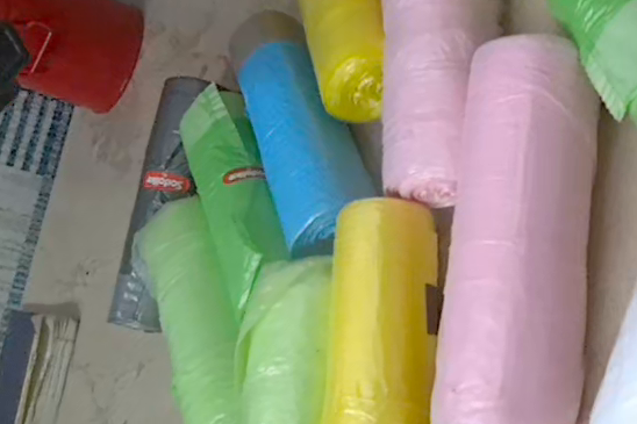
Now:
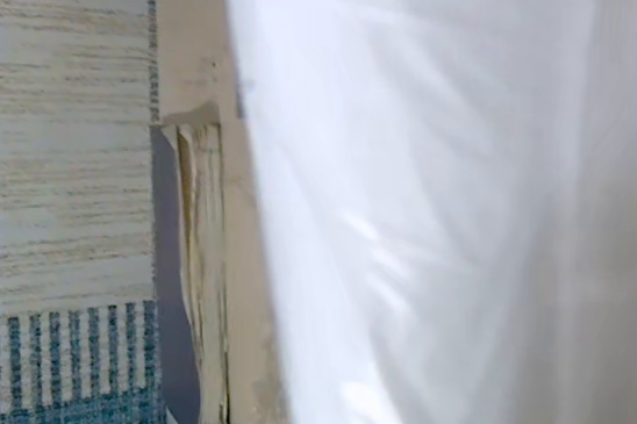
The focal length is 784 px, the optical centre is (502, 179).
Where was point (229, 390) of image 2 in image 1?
out of view
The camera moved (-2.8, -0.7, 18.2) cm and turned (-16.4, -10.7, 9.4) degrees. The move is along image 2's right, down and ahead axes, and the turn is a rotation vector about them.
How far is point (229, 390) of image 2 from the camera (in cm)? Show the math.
Match in image 1: out of view, so can't triangulate
Estimated depth ~ 47.6 cm
